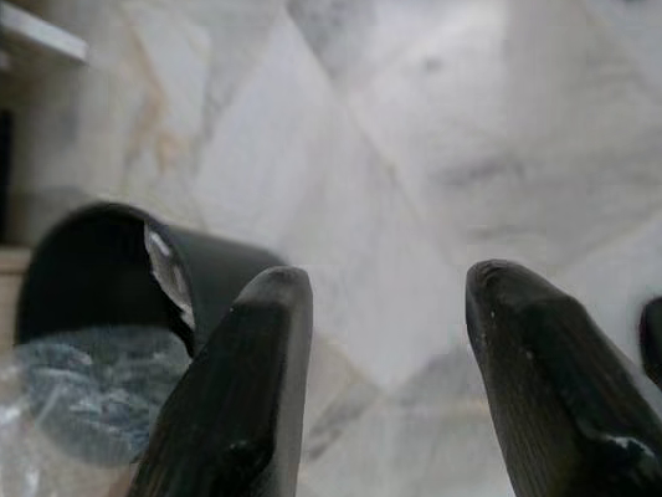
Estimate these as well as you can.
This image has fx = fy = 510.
Looking at point 607,245 and point 31,198, what sits nearer the lens is point 607,245.
Straight-line distance, point 31,198 to point 95,111: 22.5 cm.
The distance separating point 304,21 and point 607,245 is roughly 52.3 cm.
Relative to the camera, point 548,0 sits at a depth of 59.2 cm.
Point 231,167 and point 548,0 sit about 50.5 cm from each other.
